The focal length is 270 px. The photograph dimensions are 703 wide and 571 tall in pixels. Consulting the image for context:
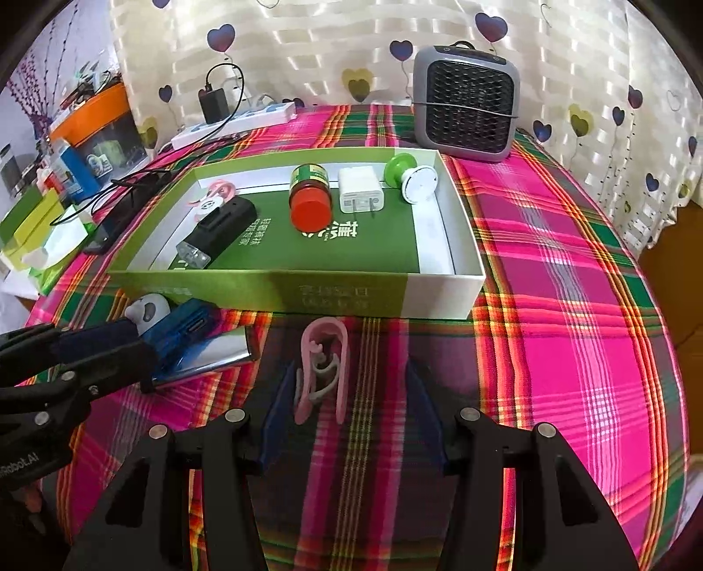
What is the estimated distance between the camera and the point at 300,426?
11.3 cm

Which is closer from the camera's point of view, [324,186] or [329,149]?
[324,186]

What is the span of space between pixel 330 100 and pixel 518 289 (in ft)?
1.637

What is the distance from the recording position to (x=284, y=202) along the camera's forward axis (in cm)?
21.6

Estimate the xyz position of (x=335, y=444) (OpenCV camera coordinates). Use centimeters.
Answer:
(-0.6, 6.6, 10.6)

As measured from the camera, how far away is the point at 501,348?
0.414ft

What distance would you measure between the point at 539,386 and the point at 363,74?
21.25 inches

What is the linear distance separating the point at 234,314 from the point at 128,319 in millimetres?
69

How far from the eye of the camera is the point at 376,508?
8.7 cm

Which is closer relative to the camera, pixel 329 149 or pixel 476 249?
pixel 476 249

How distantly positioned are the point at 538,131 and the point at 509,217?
15.64 inches

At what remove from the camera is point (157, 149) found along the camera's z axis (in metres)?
0.422

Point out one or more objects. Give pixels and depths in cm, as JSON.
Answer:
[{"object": "black flashlight", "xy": [218, 233], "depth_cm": 17.4}, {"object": "red cap", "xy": [310, 198], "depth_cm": 16.7}, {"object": "grey mini heater", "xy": [468, 110], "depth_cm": 21.0}, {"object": "white charger plug", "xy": [360, 189], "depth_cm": 18.6}, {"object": "pink clip", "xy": [323, 369], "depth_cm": 12.6}]

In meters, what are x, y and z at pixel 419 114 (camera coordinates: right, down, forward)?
(0.074, -0.192, 0.236)

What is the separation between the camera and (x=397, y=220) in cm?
19.2

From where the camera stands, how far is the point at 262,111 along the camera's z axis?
38.5cm

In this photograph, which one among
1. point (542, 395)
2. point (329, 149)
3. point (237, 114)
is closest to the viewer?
point (542, 395)

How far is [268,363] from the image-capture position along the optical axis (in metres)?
0.133
